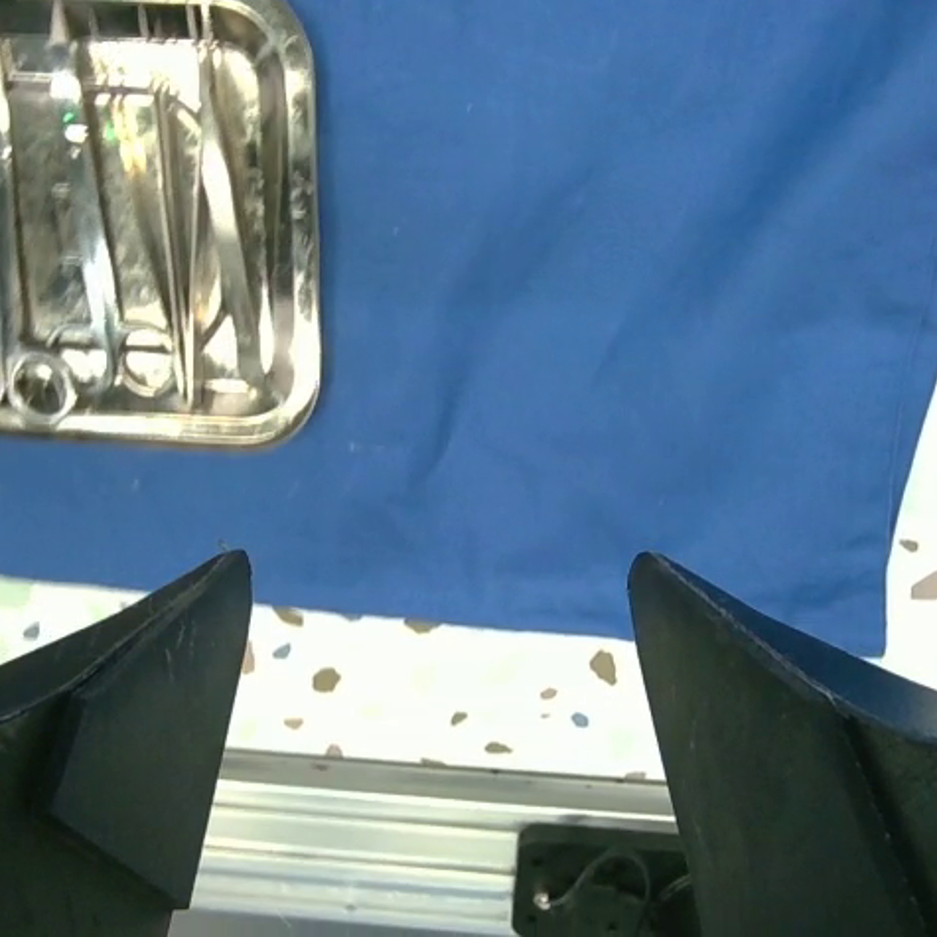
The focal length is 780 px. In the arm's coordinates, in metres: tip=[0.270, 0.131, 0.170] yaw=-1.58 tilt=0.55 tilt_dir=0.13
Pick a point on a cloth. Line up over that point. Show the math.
Cloth: at (651, 237)
Where the gripper would land: (475, 390)
Error right in the picture ≈ 0.060 m
Error up in the picture ≈ 0.056 m
Picture right, in the arm's axes = (cos(yaw), sin(yaw)) = (cos(-1.58), sin(-1.58)) = (-0.009, -1.000)
Picture up, in the arm's axes = (-sin(yaw), cos(yaw)) = (1.000, -0.009)
Move = error right · picture right + error up · picture up = 0.060 · (-0.009, -1.000) + 0.056 · (1.000, -0.009) = (0.055, -0.061) m
Goal = tip + move = (0.270, 0.131) + (0.055, -0.061) = (0.325, 0.070) m
Distance to move = √(0.055² + (-0.061)²) = 0.082 m
Lined up before the move (within 0.02 m)? 0.082 ≥ 0.02, so no
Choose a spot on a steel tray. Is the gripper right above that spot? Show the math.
Steel tray: at (60, 188)
Where the gripper would land: (475, 390)
Error right in the picture ≈ -0.151 m
Error up in the picture ≈ 0.073 m
Picture right, in the arm's axes = (cos(yaw), sin(yaw)) = (cos(-1.58), sin(-1.58)) = (-0.009, -1.000)
Picture up, in the arm's axes = (-sin(yaw), cos(yaw)) = (1.000, -0.009)
Move = error right · picture right + error up · picture up = -0.151 · (-0.009, -1.000) + 0.073 · (1.000, -0.009) = (0.074, 0.150) m
Goal = tip + move = (0.270, 0.131) + (0.074, 0.150) = (0.344, 0.281) m
Distance to move = √(0.074² + 0.150²) = 0.167 m
Lined up (within 0.02 m)? 0.167 ≥ 0.02, so no
